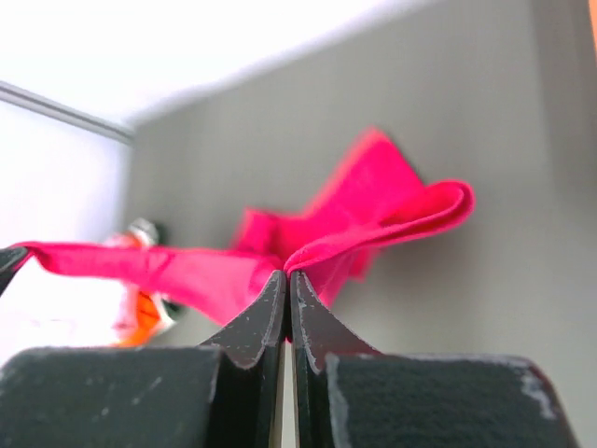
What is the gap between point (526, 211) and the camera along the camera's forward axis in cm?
38.9

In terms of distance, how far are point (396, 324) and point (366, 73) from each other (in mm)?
365

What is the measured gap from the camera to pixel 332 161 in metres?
0.551

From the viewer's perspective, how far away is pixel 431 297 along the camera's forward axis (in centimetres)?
42.9

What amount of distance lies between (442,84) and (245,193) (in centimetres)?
35.4

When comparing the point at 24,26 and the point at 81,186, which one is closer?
the point at 24,26

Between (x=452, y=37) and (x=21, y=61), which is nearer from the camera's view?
(x=452, y=37)

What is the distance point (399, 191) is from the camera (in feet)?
1.556

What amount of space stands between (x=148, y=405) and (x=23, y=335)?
0.942 m

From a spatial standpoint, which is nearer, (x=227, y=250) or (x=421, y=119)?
(x=421, y=119)

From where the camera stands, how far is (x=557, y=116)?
0.389 meters

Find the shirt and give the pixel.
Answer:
(373, 224)

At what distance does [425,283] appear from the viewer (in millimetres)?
436

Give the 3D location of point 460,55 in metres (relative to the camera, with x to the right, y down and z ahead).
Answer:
(0.209, -0.221, 0.467)

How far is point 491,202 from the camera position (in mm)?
411

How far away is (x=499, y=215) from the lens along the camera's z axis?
1.325 feet

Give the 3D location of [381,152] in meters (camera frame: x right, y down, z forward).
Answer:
(0.113, -0.102, 0.500)

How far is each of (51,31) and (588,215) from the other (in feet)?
2.551
